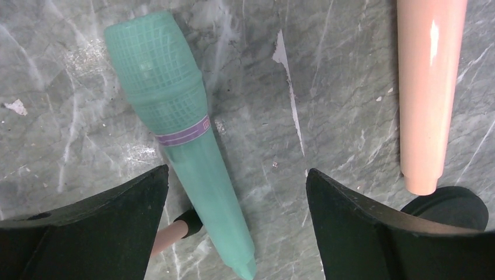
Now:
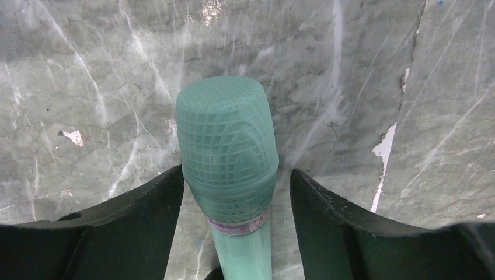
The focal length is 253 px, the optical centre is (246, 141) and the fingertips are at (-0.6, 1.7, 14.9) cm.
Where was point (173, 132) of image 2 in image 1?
[104, 80]
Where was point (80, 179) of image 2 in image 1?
[33, 151]
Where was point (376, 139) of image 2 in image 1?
[271, 47]
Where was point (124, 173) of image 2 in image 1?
[72, 133]
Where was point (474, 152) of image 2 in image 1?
[349, 42]
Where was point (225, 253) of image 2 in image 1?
[185, 169]
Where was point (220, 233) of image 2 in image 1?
[173, 147]
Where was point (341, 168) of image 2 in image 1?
[254, 81]
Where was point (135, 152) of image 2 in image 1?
[77, 109]
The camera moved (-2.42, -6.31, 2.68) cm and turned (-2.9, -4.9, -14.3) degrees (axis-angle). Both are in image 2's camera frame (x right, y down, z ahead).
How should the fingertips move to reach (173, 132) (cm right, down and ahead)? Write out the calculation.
Match in image 1: (104, 80)
Lens distortion: small
Corrected for the turn = (104, 80) rotated by (2.9, 4.9, 14.3) degrees = (149, 39)
Parallax in y = 39 - 132 = -93 px
Pixels from centre = 39 - 141 = -102 px
Depth = (focal length × move down - pixels from centre × move ahead) / parallax = (253 × (-6.31) - (-102) × 2.68) / (-93) = (-1596.43 - (-273.36)) / (-93) = -1323.07 / (-93) = 14.2 cm
Right of the camera = (x - centre x) × depth / focal length = (173 - 246) × 14.2 / 253 = -4.1 cm
Down from the camera = (y - centre y) × depth / focal length = (132 - 141) × 14.2 / 253 = -0.5 cm
From the fingertips = (right, down, depth) - fingertips = (-4.1, -0.5, 14.2) - (-0.6, 1.7, 14.9) = (-3.5, -2.2, -0.7) cm
Would the fingertips close on that exact spot? no
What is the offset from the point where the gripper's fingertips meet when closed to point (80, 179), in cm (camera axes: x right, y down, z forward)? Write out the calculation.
Match in image 1: (33, 151)
Lens distortion: small
Corrected for the turn = (33, 151) rotated by (2.9, 4.9, 14.3) degrees = (72, 91)
Parallax in y = 91 - 179 = -88 px
Pixels from centre = 91 - 141 = -50 px
Depth = (focal length × move down - pixels from centre × move ahead) / parallax = (253 × (-6.31) - (-50) × 2.68) / (-88) = (-1596.43 - (-134)) / (-88) = -1462.43 / (-88) = 16.6 cm
Right of the camera ≈ -11.0 cm
Down from the camera ≈ 2.6 cm
From the fingertips = (right, down, depth) - fingertips = (-11.0, 2.6, 16.6) - (-0.6, 1.7, 14.9) = (-10.4, 0.9, 1.7) cm
Would the fingertips close on that exact spot? no
